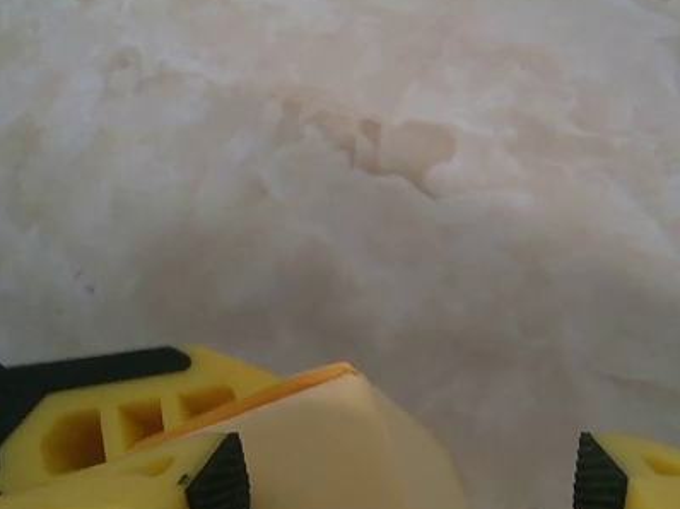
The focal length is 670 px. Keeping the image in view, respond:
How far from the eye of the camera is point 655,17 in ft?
0.730

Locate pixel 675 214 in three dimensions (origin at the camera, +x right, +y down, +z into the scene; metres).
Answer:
(0.102, -0.012, 0.195)

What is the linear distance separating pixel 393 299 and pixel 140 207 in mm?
113

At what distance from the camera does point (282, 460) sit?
0.101 m

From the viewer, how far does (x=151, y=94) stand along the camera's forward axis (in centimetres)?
29.3

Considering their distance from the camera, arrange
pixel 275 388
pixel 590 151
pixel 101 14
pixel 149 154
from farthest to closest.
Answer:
pixel 101 14
pixel 149 154
pixel 590 151
pixel 275 388

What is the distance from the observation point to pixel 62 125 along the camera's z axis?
0.305m

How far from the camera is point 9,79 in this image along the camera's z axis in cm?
33.0

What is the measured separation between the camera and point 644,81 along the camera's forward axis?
215mm

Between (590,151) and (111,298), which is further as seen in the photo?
(111,298)

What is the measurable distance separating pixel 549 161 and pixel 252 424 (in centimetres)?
15.0

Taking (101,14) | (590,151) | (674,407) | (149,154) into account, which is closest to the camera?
(674,407)

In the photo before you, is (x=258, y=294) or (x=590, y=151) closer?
(x=590, y=151)

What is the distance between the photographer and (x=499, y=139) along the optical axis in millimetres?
226

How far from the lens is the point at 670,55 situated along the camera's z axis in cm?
21.5

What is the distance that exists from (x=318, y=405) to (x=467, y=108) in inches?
6.29

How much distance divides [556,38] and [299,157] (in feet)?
0.342

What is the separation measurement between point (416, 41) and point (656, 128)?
97mm

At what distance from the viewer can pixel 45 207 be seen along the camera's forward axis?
0.288m

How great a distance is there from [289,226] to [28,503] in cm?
17.1

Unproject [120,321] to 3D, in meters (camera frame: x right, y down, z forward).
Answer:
(-0.078, 0.024, 0.252)

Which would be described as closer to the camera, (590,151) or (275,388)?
(275,388)

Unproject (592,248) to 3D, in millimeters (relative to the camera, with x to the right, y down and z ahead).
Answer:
(78, -2, 200)
